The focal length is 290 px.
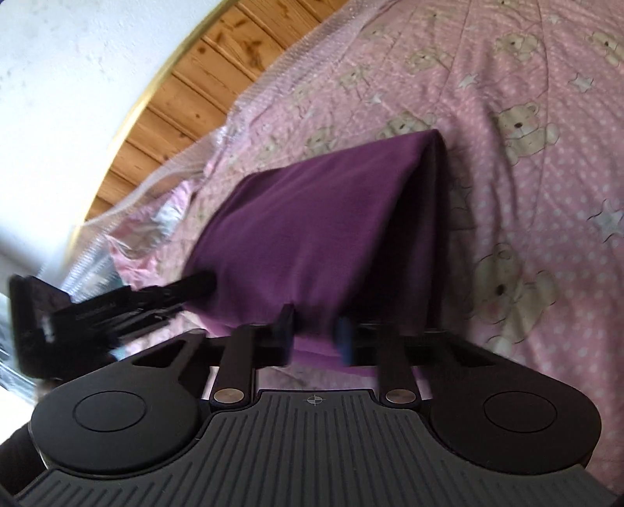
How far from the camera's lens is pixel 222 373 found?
6.7 cm

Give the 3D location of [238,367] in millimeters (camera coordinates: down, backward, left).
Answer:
(29, -71, 21)

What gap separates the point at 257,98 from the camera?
0.50 metres

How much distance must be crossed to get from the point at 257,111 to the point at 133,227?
0.39 m

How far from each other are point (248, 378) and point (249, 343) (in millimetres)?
19

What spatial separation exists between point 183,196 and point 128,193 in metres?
0.15

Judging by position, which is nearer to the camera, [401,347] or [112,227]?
[401,347]

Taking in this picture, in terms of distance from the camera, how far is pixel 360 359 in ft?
0.30

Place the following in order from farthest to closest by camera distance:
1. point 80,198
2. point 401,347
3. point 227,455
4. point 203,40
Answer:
1. point 80,198
2. point 203,40
3. point 401,347
4. point 227,455

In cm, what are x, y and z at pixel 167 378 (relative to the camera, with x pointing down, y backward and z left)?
(3.0, -6.1, 3.8)

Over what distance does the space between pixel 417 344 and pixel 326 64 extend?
1.781ft

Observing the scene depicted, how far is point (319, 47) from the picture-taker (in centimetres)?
44.4

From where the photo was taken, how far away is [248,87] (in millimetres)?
479

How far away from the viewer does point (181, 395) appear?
5.6 centimetres

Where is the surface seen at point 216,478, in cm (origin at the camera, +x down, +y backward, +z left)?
(3.8, -3.7, 1.8)

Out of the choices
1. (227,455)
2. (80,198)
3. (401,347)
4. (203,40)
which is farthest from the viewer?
(80,198)

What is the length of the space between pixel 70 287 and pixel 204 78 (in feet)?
2.30

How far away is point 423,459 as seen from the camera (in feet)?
0.13

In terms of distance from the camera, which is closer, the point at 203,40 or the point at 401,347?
the point at 401,347

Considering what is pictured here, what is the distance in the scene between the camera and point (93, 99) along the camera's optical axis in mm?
402

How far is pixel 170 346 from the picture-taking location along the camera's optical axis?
7.8 cm

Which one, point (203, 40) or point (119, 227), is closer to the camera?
point (203, 40)
